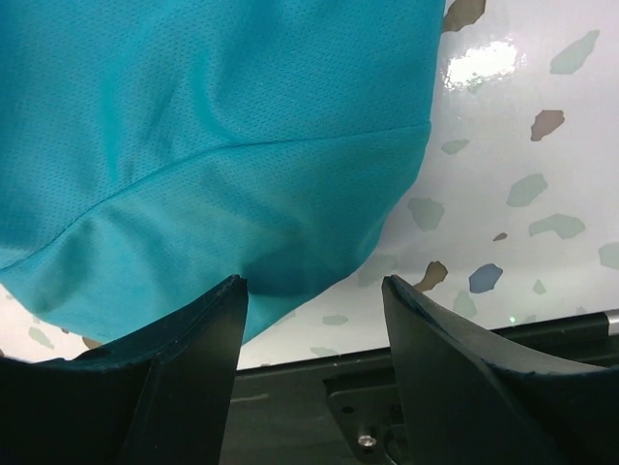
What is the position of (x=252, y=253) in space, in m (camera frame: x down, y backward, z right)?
(0.006, -0.145, -0.024)

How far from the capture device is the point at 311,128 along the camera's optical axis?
118 mm

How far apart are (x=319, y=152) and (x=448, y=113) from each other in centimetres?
4.3

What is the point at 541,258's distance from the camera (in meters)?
0.148

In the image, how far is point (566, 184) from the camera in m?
0.131

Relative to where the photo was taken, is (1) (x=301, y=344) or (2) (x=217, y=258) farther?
(1) (x=301, y=344)

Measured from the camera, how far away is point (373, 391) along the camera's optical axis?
0.621 feet

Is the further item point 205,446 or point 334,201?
point 334,201

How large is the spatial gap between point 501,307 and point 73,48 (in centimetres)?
18.5

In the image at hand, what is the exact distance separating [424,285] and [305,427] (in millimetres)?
119

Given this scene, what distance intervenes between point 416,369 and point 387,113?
2.94 inches

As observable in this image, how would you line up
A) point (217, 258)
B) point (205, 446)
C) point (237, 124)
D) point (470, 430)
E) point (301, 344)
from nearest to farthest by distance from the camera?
point (470, 430), point (205, 446), point (237, 124), point (217, 258), point (301, 344)

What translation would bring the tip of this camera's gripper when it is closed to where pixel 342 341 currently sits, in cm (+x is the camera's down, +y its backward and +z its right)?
(3.2, -3.4, 1.4)

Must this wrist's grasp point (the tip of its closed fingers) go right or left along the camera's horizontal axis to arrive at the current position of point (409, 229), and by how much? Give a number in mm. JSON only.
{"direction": "right", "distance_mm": 37}

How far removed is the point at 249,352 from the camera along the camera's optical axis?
0.195 meters

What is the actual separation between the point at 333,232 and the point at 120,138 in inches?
3.14

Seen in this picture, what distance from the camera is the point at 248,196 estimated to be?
5.13 inches

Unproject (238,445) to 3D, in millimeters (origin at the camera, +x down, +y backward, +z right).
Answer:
(129, -237, -49)

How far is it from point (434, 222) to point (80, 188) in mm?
130

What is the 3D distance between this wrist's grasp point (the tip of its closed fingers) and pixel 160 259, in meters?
0.061

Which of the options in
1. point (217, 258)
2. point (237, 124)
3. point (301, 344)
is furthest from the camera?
point (301, 344)

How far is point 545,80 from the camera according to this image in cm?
11.4

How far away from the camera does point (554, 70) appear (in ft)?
0.367

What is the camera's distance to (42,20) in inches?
4.51

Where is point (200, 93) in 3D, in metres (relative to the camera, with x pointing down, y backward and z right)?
(-0.045, -0.118, -0.036)

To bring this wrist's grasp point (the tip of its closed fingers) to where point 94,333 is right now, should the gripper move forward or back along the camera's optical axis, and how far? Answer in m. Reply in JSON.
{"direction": "forward", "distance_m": 0.026}
